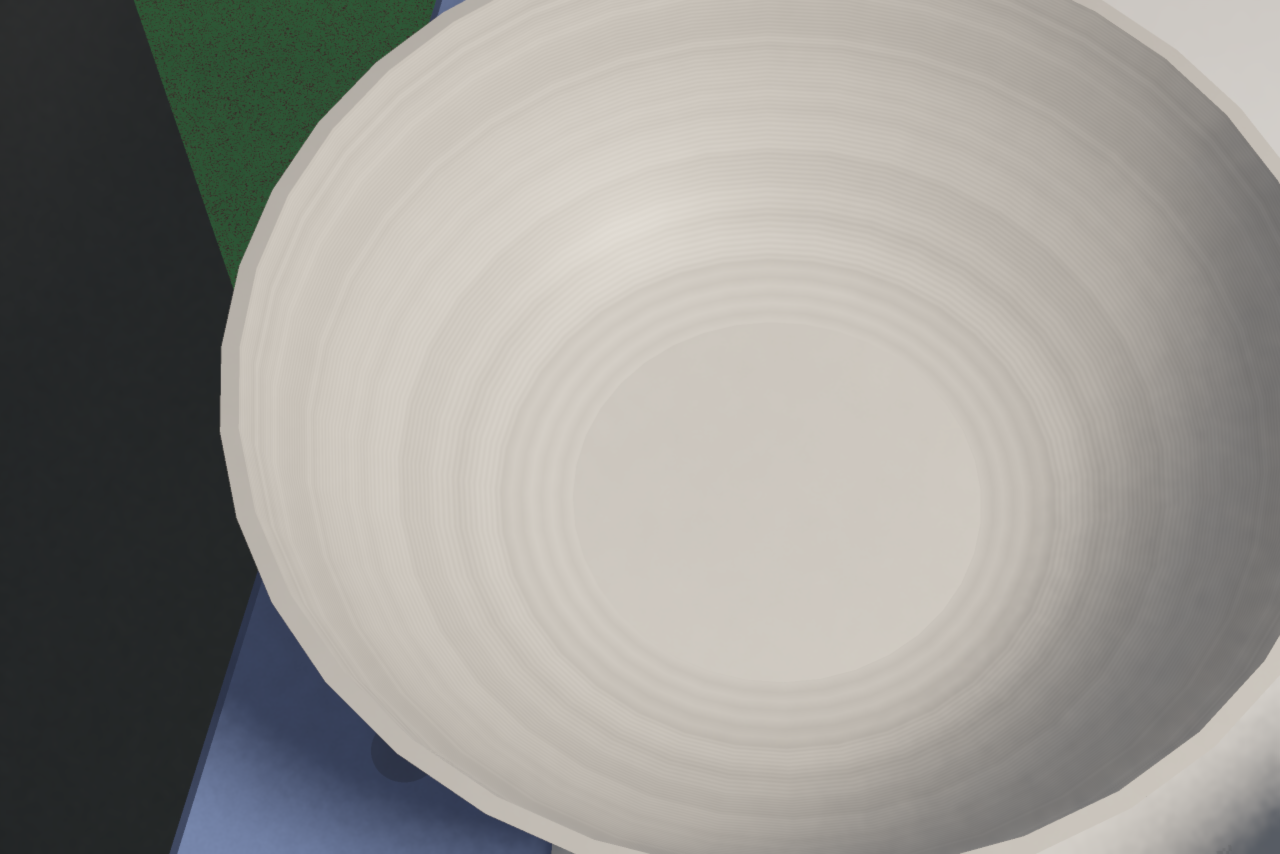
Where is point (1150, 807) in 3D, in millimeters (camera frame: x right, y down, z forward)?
(88, 66, 360)

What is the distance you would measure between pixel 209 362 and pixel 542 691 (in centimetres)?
62.1

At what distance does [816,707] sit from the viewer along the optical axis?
36.5cm

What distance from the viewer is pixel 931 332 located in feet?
1.322

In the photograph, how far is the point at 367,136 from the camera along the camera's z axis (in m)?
0.373

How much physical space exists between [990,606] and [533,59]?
0.435 ft

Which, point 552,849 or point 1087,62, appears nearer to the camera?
point 552,849

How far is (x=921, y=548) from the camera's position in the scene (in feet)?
1.250

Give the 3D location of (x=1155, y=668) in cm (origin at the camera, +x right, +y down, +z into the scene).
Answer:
(8.5, 4.0, 34.3)

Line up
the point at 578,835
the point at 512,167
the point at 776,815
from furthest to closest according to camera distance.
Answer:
the point at 512,167, the point at 776,815, the point at 578,835

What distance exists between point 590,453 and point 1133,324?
0.341ft

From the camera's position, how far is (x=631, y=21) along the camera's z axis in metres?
0.395

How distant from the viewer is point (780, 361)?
0.402 m

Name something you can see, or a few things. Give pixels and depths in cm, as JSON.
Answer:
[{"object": "bowl", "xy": [773, 418], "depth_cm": 39.6}]

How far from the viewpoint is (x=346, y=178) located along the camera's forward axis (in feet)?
1.221

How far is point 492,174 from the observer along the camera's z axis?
0.395 metres

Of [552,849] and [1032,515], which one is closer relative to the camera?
[552,849]

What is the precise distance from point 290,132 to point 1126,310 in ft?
4.121
